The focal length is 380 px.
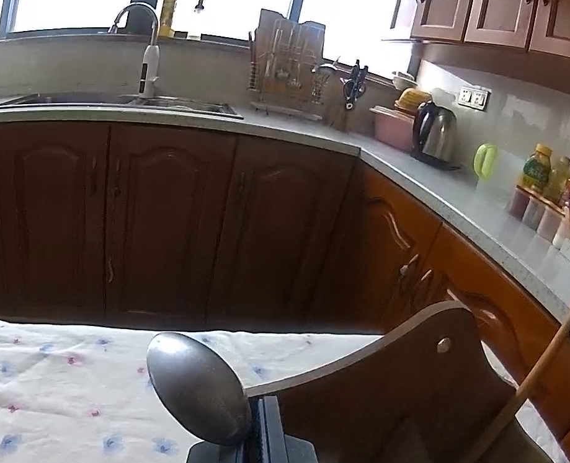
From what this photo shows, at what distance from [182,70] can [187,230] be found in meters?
0.63

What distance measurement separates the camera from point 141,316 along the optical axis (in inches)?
40.55

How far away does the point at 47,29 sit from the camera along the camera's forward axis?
117.5 cm

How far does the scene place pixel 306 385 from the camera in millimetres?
126

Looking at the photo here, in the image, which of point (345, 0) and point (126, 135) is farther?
point (345, 0)

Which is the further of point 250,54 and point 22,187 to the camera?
point 250,54

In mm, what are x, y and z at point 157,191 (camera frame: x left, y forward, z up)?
(297, 899, 100)

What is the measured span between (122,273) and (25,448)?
841 millimetres

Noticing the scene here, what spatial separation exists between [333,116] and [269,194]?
1.658ft

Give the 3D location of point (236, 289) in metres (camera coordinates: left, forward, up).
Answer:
(0.129, 1.029, -0.154)

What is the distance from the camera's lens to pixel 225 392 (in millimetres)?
85

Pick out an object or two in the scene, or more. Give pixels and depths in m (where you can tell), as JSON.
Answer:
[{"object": "sink", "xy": [116, 101]}, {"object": "cloth-covered table", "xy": [10, 421], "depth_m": 0.191}, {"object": "counter", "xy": [463, 198]}, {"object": "spoon", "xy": [200, 387], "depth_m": 0.082}, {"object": "wooden holder", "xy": [401, 433]}]

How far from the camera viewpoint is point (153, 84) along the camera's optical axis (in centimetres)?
121.8

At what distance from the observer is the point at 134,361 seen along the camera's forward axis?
0.914 feet

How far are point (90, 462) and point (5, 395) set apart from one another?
0.276 feet

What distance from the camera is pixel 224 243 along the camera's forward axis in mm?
974

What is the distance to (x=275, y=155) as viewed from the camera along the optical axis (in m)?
0.90

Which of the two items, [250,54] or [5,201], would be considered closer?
[5,201]
